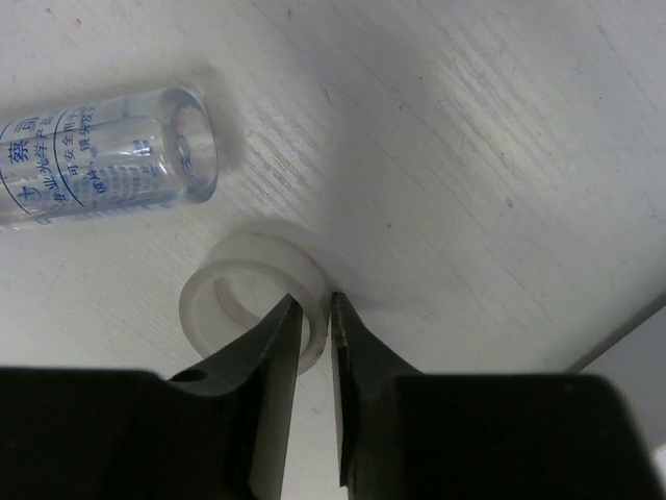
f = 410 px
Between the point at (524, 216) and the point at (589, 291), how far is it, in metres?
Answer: About 0.037 m, straight-line.
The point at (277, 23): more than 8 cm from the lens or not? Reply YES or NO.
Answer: YES.
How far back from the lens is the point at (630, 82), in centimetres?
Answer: The point at (630, 82) sits about 10.5 cm away.
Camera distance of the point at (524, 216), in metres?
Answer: 0.125 m or so.
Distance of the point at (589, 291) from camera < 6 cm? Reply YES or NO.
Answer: NO.
